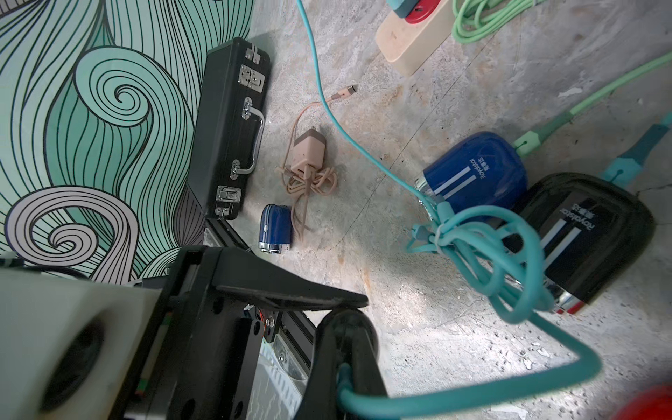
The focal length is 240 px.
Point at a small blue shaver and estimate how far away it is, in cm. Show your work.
Location: (274, 226)
Edges: (260, 227), (293, 230)
Size in the image = sqrt((293 - 260)^2 + (230 - 227)^2) = 33 px
Physical size ≈ 4.9 cm
Depth = focal length * physical size / size in the image = 240 * 4.9 / 33 = 35.6 cm
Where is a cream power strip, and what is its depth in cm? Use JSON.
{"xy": [410, 39], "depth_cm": 20.7}
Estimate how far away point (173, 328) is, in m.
0.10
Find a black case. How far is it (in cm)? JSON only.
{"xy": [233, 127], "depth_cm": 41.6}
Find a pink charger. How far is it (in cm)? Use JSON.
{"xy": [309, 152], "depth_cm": 29.6}
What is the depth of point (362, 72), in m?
0.28
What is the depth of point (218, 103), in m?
0.42
